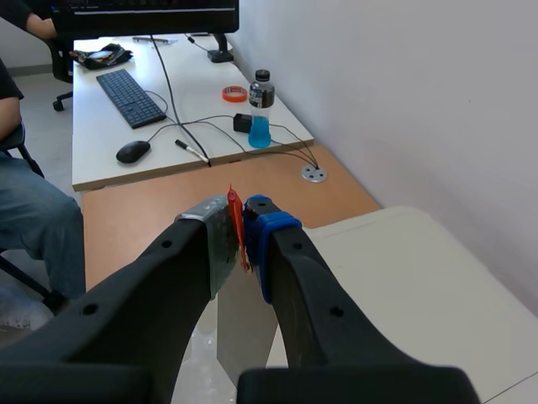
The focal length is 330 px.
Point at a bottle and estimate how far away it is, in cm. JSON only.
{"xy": [262, 90], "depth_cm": 85.2}
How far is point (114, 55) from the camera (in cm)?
130.5
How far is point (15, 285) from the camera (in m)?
1.337
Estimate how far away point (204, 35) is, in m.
1.589
